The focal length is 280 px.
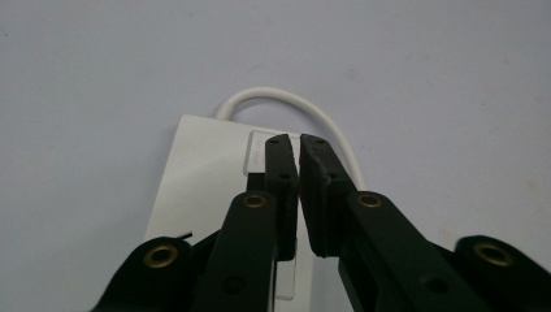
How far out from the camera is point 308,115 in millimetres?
205

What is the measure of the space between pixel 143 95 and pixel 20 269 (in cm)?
12.1

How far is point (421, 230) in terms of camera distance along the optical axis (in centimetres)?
18.3

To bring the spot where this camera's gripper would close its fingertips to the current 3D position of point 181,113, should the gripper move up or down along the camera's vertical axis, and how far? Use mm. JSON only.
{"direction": "up", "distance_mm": 31}

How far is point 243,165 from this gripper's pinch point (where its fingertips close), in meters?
0.055

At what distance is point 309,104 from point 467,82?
14.7cm

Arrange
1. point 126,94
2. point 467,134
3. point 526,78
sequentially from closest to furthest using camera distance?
point 126,94
point 467,134
point 526,78

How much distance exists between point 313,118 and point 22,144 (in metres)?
0.187

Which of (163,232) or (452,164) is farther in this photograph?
(452,164)

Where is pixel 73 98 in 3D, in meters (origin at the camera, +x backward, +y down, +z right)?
(-0.189, -0.039, -0.137)

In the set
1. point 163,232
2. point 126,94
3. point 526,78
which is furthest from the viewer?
point 526,78

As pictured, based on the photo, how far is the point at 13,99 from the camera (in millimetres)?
183

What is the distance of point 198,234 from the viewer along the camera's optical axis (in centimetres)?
14.2

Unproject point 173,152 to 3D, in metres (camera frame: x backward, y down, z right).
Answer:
(-0.157, -0.002, -0.057)

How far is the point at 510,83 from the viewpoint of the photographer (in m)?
0.243

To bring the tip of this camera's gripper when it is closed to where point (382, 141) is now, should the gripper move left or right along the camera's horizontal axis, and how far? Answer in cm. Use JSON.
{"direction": "right", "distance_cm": 6.8}

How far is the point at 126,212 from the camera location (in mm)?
165

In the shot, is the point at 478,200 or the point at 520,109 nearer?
the point at 478,200

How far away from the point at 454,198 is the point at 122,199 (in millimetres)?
217

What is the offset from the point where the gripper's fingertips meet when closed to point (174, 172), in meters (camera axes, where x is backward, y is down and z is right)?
(-0.041, 0.007, -0.065)

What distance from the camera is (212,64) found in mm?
214

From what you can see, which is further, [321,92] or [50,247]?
[321,92]

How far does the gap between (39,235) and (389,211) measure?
0.182m

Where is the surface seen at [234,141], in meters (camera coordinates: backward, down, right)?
(-0.165, -0.009, -0.024)

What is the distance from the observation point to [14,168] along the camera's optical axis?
0.547 ft

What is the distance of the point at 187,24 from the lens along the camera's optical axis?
22.6cm
